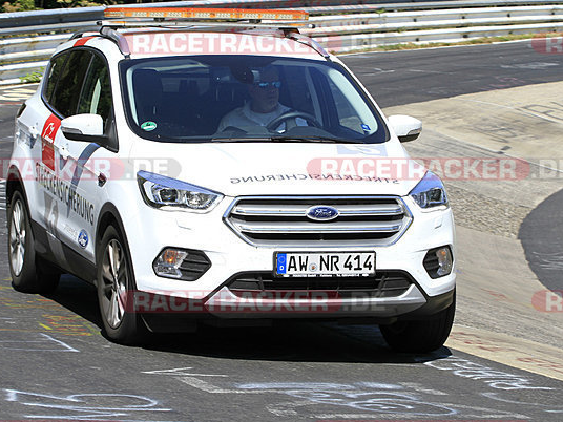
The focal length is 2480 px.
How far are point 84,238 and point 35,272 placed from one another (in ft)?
6.98

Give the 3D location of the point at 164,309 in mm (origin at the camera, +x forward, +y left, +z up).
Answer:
(14325, 676, -567)

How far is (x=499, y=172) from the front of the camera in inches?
1464

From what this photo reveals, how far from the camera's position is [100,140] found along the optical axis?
15.7 meters

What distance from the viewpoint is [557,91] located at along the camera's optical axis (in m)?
48.7

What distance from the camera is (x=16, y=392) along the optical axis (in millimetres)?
12562

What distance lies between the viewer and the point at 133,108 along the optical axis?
1592 cm

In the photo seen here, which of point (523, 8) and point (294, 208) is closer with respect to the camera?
point (294, 208)

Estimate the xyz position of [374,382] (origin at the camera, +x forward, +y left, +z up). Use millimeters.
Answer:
(13856, -518, -957)

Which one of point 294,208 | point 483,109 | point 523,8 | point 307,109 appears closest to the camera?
point 294,208

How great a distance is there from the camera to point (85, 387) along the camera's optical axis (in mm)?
12855

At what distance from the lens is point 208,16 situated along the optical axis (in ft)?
61.5

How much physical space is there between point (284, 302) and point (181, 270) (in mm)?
616

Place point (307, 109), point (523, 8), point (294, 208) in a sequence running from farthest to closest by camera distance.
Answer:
point (523, 8)
point (307, 109)
point (294, 208)

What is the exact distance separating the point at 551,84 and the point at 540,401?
37.3 metres

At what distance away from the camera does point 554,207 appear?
113 feet

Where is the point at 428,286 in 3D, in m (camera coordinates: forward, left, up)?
(14.79, -0.87, -0.45)

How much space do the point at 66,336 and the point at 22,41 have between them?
30.2 metres

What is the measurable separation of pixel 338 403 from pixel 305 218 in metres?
1.74

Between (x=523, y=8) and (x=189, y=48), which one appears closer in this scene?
(x=189, y=48)

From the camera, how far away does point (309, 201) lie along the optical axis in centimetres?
1412

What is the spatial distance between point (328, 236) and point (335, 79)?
3.37 metres

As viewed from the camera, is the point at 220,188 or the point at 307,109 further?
the point at 307,109
